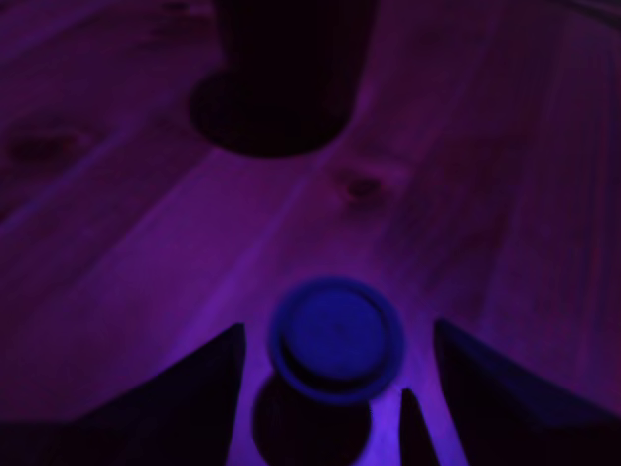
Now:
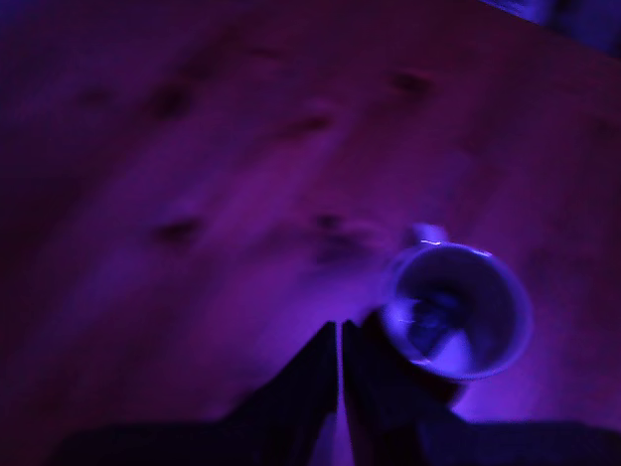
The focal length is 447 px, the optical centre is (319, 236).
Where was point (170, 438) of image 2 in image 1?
on the gripper
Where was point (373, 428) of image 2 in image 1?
on the gripper
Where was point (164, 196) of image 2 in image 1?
out of view
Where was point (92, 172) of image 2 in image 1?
out of view
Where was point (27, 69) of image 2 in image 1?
out of view
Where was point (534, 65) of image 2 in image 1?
out of view
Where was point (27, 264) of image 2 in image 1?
out of view
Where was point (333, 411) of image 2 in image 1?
on the gripper
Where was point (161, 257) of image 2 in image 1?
out of view
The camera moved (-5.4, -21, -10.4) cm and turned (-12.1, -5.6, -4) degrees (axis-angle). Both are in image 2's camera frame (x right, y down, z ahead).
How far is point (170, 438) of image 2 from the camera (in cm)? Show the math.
Match in image 1: it moves with the camera, so can't triangulate
Depth by eye ≈ 5.5 cm
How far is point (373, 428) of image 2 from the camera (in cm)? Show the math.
Match in image 1: it moves with the camera, so can't triangulate
Depth by eye ≈ 7.7 cm
